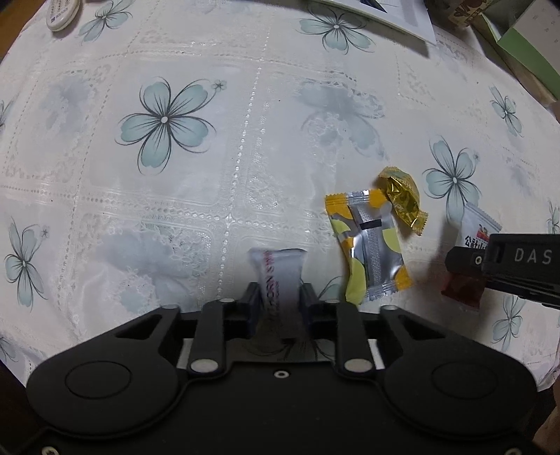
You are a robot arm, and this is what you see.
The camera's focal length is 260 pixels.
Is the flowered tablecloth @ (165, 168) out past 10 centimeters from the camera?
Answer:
yes
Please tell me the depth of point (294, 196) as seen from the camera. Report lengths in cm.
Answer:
roughly 18 centimeters
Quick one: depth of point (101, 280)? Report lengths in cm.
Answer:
roughly 15 centimeters
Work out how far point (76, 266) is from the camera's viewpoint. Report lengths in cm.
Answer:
roughly 15 centimeters
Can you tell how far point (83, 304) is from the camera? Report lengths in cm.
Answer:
roughly 15 centimeters
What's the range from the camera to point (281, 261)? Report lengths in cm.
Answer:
roughly 15 centimeters
